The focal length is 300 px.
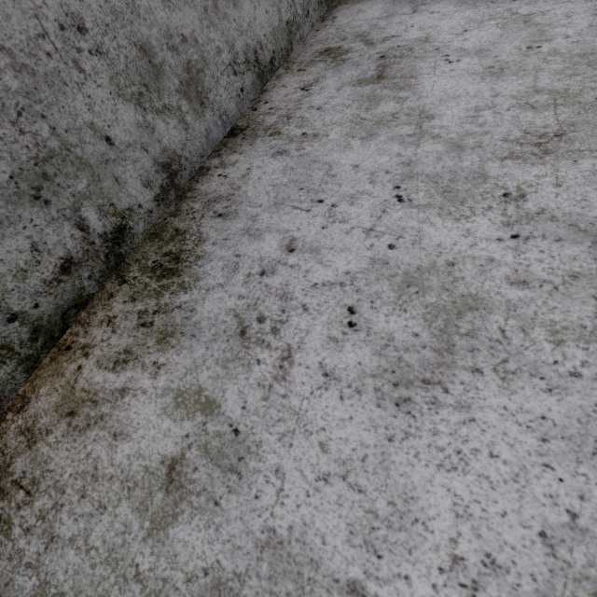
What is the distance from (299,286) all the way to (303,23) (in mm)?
1853

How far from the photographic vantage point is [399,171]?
987 millimetres

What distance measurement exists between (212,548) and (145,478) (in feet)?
0.71

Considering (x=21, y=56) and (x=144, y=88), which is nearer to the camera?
(x=21, y=56)

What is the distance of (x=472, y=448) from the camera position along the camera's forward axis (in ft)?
1.81

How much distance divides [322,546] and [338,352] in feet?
1.20

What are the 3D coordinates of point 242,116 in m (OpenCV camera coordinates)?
(-0.27, -0.90, 1.47)

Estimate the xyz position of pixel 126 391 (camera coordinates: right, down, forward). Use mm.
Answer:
(-460, 248, 798)

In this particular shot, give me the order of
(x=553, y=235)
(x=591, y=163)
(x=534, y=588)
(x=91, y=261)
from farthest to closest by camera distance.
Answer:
(x=91, y=261) > (x=591, y=163) > (x=553, y=235) > (x=534, y=588)

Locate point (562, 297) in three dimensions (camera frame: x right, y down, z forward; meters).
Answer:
(0.58, 0.00, 0.65)

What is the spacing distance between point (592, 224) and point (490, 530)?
73cm

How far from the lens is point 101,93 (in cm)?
91

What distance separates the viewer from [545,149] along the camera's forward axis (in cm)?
88

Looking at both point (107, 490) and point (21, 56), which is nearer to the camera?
point (107, 490)

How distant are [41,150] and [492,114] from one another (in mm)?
1401

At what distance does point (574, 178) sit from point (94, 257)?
1.45m

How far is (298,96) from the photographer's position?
143 centimetres

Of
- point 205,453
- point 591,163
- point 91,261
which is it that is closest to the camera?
point 205,453

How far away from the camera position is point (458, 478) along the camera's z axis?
533 millimetres

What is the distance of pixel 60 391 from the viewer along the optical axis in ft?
2.80

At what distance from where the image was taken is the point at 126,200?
41.5 inches

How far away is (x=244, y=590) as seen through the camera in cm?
52

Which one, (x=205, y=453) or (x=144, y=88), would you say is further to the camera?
(x=144, y=88)
